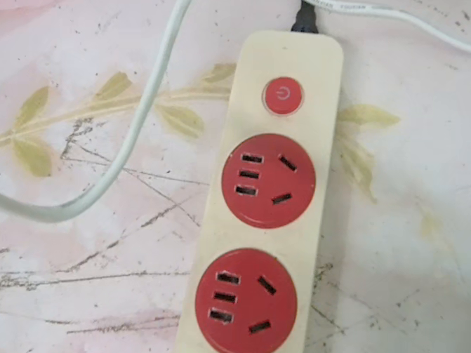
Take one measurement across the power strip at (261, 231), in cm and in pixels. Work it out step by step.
True span ≈ 4.8 cm
Opposite edges: (202, 222), (318, 241)
Span in the image = √((318 - 202)² + (241 - 222)²) = 118 px
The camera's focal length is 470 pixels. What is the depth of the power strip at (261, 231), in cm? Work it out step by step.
Depth = focal length · true span / span in the image = 470 · 4.8 / 118 = 19.1 cm
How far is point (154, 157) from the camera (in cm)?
24.2
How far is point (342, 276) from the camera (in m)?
0.20
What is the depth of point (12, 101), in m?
0.27
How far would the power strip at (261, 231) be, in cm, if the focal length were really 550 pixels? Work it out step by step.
Depth = focal length · true span / span in the image = 550 · 4.8 / 118 = 22.4 cm
